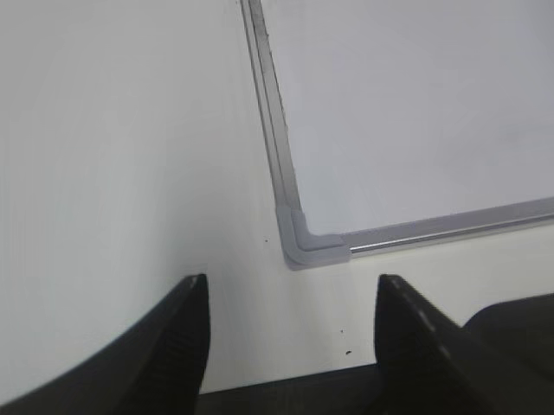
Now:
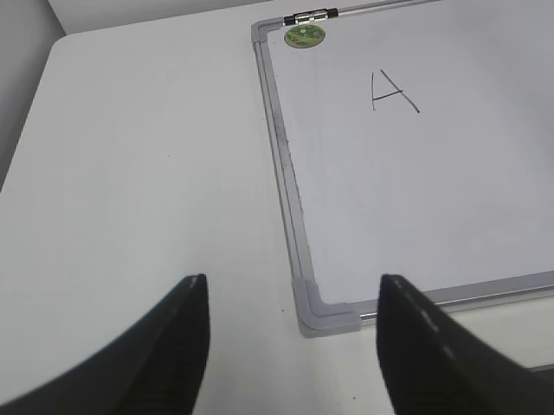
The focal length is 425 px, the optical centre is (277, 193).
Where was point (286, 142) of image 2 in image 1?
[266, 36]
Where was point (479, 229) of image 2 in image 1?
[483, 148]
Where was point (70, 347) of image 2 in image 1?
[37, 285]
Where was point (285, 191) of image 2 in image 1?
[266, 101]
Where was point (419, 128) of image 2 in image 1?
[425, 19]
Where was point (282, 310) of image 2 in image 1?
[266, 242]
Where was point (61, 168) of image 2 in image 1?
out of view
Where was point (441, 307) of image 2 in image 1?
[436, 237]
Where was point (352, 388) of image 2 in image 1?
[340, 322]
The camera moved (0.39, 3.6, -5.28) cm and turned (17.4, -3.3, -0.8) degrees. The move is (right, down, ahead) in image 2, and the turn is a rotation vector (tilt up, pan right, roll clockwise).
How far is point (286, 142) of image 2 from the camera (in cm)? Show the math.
In image 1: (266, 36)
Lens distortion: small
Corrected for the turn = (266, 36) rotated by (-17.4, 3.3, 0.8) degrees = (292, 172)
Shift in y = 172 - 142 = 30 px
Pixels from centre = 172 - 193 = -21 px
Depth = (focal length * move down - pixels from centre * move ahead) / shift = (425 * 3.6 - (-21) * (-5.28)) / 30 = (1530 - 110.88) / 30 = 1419.12 / 30 = 47.3 cm
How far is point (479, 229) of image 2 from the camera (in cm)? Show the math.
In image 1: (483, 148)
Lens distortion: small
Corrected for the turn = (483, 148) rotated by (-17.4, 3.3, 0.8) degrees = (517, 282)
Shift in y = 282 - 229 = 53 px
Pixels from centre = 282 - 193 = 89 px
Depth = (focal length * move down - pixels from centre * move ahead) / shift = (425 * 3.6 - 89 * (-5.28)) / 53 = (1530 - (-469.92)) / 53 = 1999.92 / 53 = 37.7 cm
